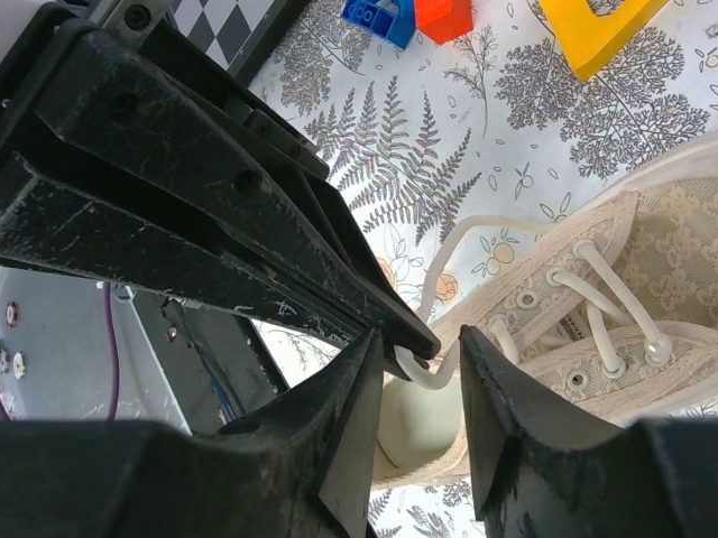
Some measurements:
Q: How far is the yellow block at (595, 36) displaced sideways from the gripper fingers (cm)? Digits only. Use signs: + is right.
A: 8.4
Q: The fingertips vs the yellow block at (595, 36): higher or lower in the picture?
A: lower
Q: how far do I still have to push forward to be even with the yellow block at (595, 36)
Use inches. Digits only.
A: 6.2
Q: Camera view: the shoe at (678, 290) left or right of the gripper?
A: right
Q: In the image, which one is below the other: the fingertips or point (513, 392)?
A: point (513, 392)
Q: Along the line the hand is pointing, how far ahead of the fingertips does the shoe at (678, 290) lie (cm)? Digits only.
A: 3.9
